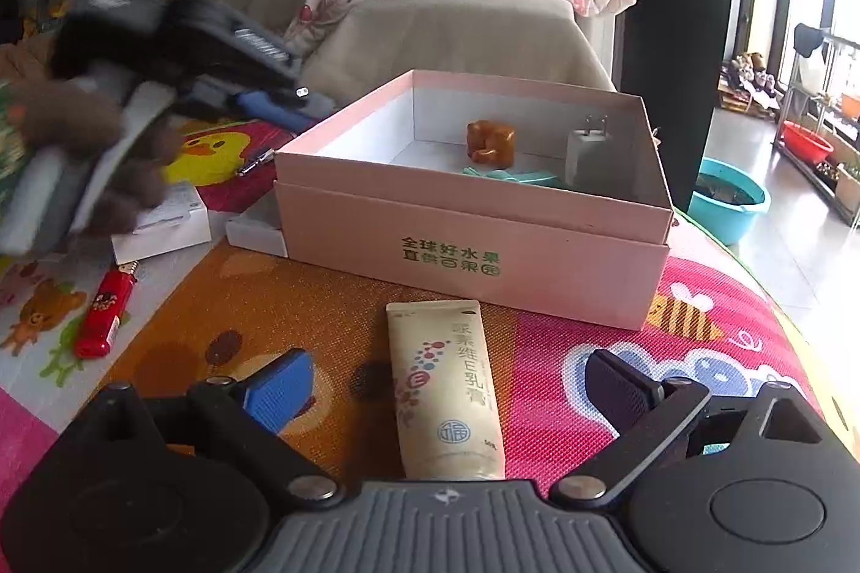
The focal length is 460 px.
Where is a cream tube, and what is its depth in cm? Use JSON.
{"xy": [448, 427], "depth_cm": 15.2}
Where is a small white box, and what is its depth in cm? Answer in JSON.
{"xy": [180, 223], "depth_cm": 25.4}
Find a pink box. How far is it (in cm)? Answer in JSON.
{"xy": [374, 193], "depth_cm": 21.7}
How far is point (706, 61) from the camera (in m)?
0.84
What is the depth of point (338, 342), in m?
0.21
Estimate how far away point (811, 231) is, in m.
1.37
